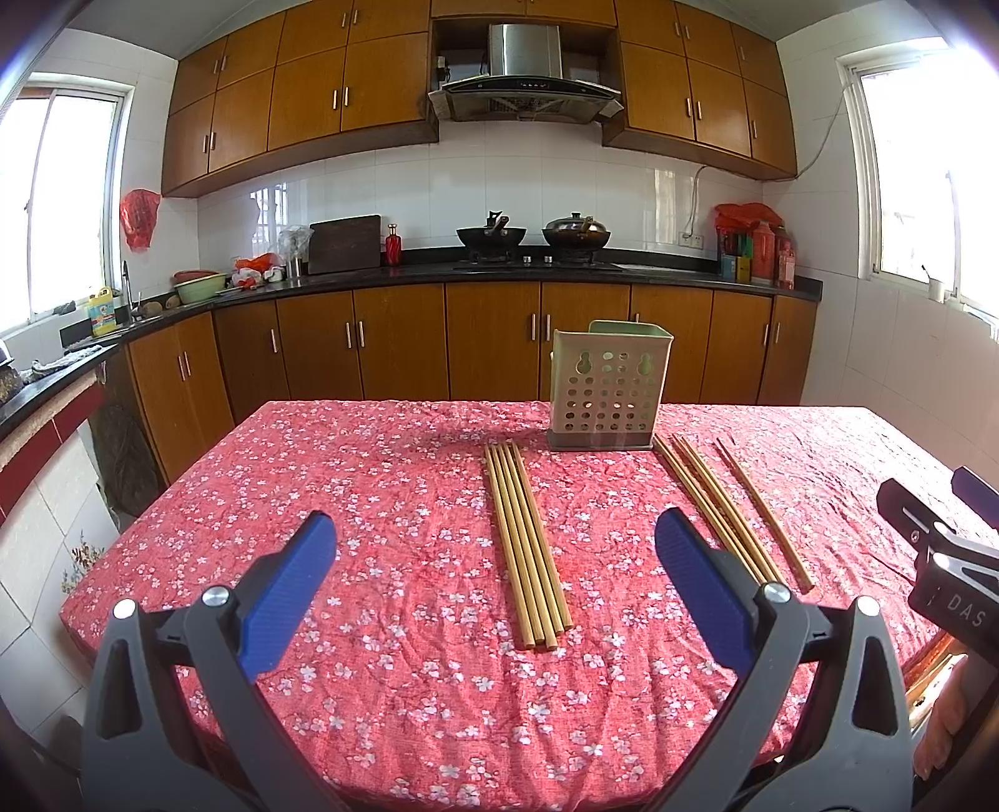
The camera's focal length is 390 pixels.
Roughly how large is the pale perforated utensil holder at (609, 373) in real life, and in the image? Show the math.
Physical span ≈ 15.5 cm
Edge pixels: (607, 448), (613, 321)
Span in the image = √((613 - 607)² + (448 - 321)²) = 127 px
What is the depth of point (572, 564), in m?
0.288
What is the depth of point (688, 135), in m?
1.365
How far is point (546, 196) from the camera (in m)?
1.829
